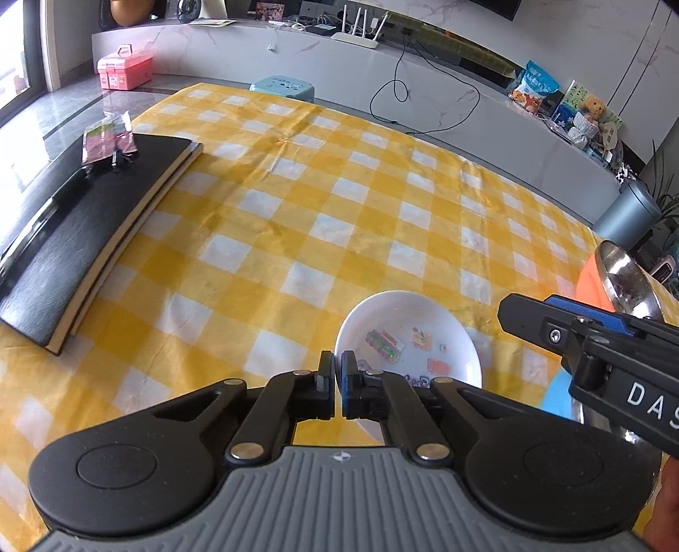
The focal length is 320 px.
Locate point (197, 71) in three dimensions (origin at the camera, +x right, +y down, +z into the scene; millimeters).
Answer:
(-716, -1058, 1204)

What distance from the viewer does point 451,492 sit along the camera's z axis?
0.153ft

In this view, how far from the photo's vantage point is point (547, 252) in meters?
0.303

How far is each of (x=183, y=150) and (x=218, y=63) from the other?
1409 mm

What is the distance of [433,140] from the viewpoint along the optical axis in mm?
1261

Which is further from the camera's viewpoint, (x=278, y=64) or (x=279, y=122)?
(x=278, y=64)

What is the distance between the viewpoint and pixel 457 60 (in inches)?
46.50

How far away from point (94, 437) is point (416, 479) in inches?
2.84

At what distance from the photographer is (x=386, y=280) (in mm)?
225

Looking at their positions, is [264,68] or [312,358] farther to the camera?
[264,68]

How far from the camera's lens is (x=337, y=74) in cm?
115.1

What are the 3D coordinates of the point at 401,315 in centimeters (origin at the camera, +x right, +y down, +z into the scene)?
(3.6, 1.9, 18.3)

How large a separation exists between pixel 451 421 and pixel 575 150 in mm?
1613

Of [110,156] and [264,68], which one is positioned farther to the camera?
[264,68]

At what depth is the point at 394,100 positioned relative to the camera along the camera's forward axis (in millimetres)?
1189

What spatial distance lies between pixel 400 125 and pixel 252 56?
757 mm

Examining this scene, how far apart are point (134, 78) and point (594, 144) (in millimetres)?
2346

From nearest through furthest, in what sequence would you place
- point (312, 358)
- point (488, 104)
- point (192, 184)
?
1. point (312, 358)
2. point (192, 184)
3. point (488, 104)

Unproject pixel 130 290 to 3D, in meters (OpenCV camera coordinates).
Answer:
(-0.135, 0.005, 0.172)

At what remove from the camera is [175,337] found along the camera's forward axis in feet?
0.540

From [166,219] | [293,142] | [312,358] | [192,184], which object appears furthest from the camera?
[293,142]

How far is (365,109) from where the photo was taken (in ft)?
4.101

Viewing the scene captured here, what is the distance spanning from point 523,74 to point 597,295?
1.511 m
